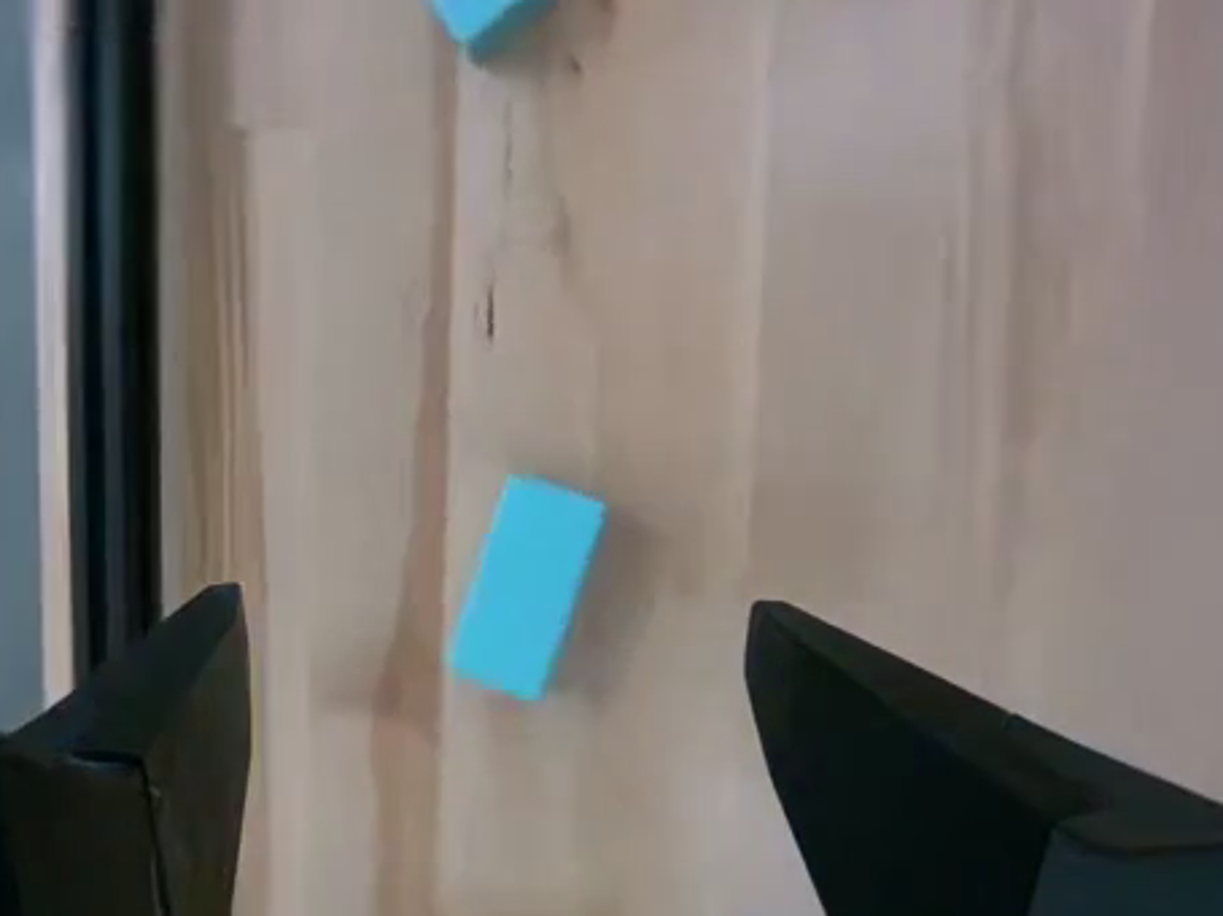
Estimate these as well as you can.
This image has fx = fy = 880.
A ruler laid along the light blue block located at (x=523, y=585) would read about 6.1 cm.
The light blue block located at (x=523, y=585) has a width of 3.0 cm.
